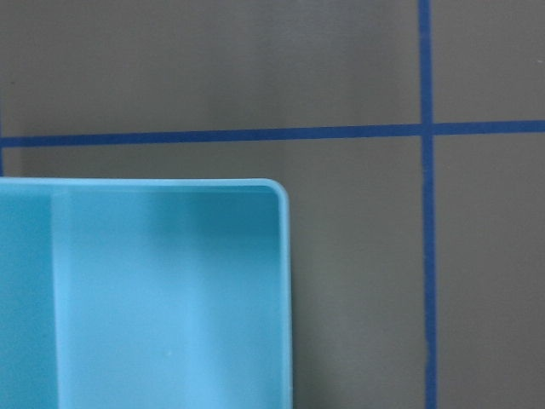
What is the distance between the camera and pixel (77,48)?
It's roughly 37.4 cm from the lens.
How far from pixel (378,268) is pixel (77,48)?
Close to 35.0 cm.
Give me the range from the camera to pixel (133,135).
Roughly 37.1 cm.
